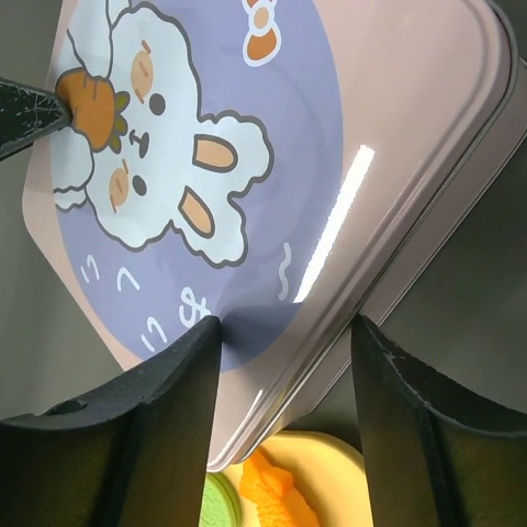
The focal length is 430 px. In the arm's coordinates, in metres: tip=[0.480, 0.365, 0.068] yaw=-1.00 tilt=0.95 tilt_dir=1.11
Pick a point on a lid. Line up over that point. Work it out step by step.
Lid: pixel (251, 154)
Spot straight below the gripper: (286, 325)
Error right in the picture ≈ 0.001 m
Error up in the picture ≈ 0.055 m
Picture right, in the arm's axes = (cos(yaw), sin(yaw)) = (cos(-1.00), sin(-1.00)) = (0.540, -0.841)
Picture up, in the arm's axes = (-sin(yaw), cos(yaw)) = (0.841, 0.540)
Move = error right × picture right + error up × picture up = 0.001 × (0.540, -0.841) + 0.055 × (0.841, 0.540) = (0.047, 0.029) m
New position = tip + move = (0.480, 0.365) + (0.047, 0.029) = (0.527, 0.394) m
Distance to move = √(0.047² + 0.029²) = 0.055 m
Already lined up (within 0.02 m)? 0.055 ≥ 0.02, so no
